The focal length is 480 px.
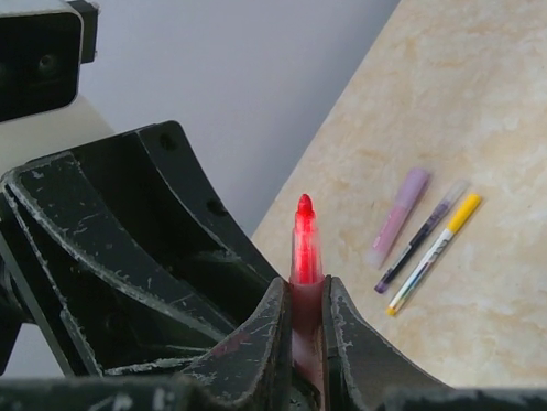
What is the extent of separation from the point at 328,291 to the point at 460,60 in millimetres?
523

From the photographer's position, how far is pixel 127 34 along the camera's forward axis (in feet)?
2.15

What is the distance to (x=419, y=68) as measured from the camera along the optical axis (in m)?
0.62

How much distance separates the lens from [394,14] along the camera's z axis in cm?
73.6

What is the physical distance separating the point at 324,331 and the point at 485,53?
0.53 m

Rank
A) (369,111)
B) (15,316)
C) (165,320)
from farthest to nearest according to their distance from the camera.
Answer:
(369,111) > (15,316) > (165,320)

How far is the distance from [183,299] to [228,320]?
0.02 m

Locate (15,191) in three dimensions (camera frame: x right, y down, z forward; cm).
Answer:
(-8.0, -0.4, 15.8)

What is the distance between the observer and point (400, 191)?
50.6 cm

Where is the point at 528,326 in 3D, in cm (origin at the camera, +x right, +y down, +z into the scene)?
(19.6, 9.3, 34.3)

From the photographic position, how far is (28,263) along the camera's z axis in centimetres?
17.6

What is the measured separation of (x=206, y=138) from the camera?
28.61 inches

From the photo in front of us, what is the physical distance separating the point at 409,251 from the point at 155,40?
448mm

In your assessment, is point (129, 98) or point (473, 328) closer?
point (473, 328)

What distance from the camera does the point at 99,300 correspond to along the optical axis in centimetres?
17.5

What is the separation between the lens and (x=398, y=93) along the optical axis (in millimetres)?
627

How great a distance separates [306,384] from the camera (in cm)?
12.2

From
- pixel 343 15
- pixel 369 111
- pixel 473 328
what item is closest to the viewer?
pixel 473 328

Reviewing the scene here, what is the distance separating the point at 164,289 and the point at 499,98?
0.45 meters

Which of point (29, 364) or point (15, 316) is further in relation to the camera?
point (29, 364)

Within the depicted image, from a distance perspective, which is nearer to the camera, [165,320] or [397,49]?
[165,320]

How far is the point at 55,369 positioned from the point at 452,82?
0.68 m

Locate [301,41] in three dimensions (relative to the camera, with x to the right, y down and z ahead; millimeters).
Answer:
(45, -255, 749)
